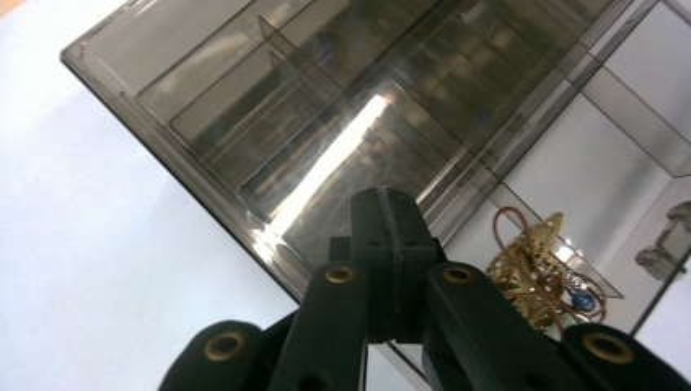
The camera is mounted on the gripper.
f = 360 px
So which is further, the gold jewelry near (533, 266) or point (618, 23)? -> Point (618, 23).
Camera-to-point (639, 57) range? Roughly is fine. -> About 0.25m.
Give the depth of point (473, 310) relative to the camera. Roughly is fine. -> About 0.06m.
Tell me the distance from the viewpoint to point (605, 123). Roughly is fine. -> About 0.24m.
